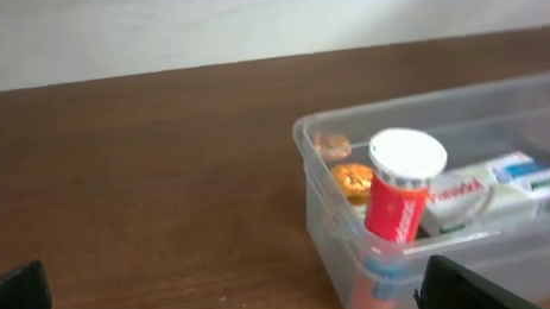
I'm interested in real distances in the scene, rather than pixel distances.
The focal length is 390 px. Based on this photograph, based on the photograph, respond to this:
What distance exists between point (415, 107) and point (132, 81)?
42.5 cm

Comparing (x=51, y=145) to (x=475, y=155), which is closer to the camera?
(x=475, y=155)

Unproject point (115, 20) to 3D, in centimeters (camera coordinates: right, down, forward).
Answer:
(-23.1, -19.4, 53.3)

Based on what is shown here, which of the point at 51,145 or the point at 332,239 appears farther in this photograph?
the point at 51,145

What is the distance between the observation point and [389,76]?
0.55m

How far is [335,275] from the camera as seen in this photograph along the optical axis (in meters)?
0.27

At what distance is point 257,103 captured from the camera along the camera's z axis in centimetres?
50.3

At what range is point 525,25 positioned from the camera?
2.222 feet

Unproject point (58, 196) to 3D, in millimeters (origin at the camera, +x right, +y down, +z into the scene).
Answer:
(-216, 42, 367)

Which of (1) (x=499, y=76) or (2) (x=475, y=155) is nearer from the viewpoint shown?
(2) (x=475, y=155)

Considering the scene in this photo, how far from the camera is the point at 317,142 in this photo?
29.7cm

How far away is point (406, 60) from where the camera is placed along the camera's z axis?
0.59 metres

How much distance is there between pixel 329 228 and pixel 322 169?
41 millimetres

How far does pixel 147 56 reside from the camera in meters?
0.57

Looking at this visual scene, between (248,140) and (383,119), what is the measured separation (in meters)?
0.17

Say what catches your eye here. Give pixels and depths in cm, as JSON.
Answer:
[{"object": "container", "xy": [308, 140], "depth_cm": 26.6}, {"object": "red bottle", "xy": [399, 203], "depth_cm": 19.4}]

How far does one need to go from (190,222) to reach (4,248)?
0.535ft

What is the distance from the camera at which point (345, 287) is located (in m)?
0.26
